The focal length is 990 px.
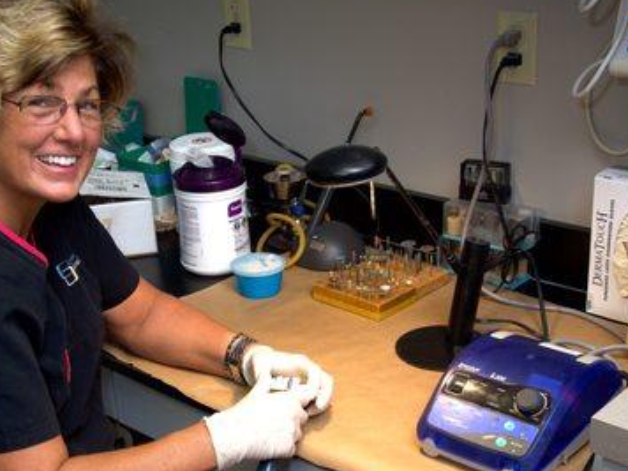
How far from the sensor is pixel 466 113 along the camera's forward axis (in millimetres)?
1721

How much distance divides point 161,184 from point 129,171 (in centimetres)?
7

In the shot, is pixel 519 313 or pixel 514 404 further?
pixel 519 313

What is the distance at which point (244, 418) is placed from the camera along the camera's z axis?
1.23 meters

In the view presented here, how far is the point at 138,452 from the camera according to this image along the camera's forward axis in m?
1.21

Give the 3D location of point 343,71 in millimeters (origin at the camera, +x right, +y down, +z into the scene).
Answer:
(54, -309, 1877)

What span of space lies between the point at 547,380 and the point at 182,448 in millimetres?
447

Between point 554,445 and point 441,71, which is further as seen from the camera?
point 441,71

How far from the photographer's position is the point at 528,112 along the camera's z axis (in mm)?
1640

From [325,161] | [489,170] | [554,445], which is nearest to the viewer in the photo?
[554,445]

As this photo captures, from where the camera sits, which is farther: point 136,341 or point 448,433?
point 136,341

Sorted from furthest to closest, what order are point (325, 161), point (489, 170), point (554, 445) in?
point (489, 170) > point (325, 161) > point (554, 445)

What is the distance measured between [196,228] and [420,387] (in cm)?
54

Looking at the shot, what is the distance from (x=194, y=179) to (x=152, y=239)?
0.20 m

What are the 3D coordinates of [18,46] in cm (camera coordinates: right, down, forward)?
(-35, -23, 117)

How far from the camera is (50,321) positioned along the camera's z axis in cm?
124

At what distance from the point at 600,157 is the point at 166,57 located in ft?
3.33

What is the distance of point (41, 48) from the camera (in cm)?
118

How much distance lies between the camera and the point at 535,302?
1573 mm

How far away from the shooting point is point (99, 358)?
4.63 feet

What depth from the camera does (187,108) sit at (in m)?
2.16

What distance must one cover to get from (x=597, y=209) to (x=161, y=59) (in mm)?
1123

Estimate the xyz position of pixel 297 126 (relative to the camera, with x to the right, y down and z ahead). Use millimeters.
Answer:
(-34, -219, 1993)
